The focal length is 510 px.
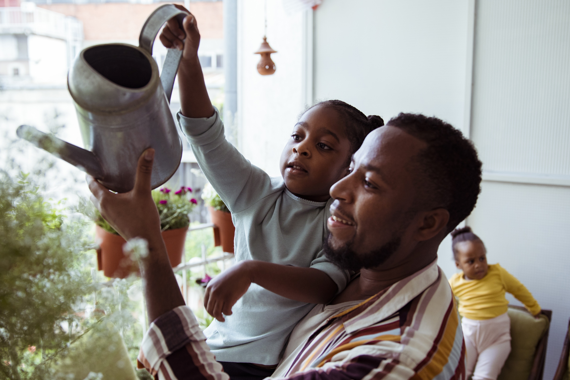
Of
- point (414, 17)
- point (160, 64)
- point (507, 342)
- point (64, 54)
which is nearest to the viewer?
point (160, 64)

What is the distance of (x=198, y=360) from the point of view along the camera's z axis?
743 millimetres

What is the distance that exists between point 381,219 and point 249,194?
0.36m

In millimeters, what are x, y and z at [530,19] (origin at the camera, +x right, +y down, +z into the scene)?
(1346, -935, 2767)

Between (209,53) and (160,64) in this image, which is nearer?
(160,64)

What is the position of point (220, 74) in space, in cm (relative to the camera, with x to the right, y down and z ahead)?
(-52, -94, 413)

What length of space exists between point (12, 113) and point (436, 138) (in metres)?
0.63

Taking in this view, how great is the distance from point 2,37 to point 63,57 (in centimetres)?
109

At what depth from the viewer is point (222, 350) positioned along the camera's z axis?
1073 mm

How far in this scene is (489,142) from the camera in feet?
9.66

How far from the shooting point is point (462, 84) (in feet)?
9.90

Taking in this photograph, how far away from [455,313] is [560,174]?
229 centimetres

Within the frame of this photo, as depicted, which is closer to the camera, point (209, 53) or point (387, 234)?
point (387, 234)

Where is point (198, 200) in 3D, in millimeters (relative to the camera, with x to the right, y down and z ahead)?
(-515, 61, 3009)

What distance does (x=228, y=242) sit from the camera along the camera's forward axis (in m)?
2.93

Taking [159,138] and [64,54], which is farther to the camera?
[64,54]

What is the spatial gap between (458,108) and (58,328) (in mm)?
2847

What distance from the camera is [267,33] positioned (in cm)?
366

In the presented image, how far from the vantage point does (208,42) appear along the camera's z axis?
400 centimetres

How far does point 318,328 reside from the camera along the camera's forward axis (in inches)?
37.8

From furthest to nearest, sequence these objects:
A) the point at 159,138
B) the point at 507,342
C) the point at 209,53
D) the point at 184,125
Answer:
the point at 209,53
the point at 507,342
the point at 184,125
the point at 159,138

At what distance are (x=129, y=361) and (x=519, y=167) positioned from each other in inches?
94.0

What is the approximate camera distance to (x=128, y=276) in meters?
0.73
